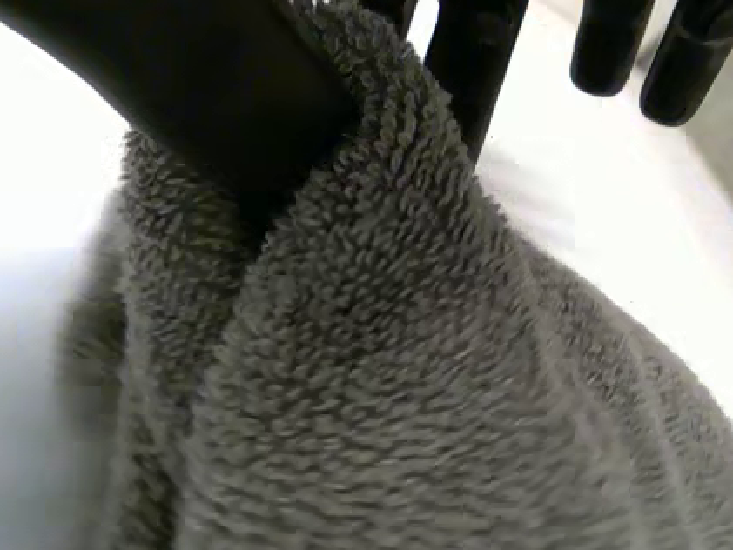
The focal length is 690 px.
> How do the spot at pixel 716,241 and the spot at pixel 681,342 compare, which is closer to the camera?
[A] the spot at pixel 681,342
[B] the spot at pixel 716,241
A
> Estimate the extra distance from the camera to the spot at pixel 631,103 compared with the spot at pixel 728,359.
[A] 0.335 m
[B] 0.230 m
B
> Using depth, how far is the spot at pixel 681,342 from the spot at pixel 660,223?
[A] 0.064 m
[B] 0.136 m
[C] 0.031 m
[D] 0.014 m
B
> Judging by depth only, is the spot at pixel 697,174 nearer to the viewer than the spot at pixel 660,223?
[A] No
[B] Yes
A
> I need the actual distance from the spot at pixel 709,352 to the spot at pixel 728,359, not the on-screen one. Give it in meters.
0.026 m
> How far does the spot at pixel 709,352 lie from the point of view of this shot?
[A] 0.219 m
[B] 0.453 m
B
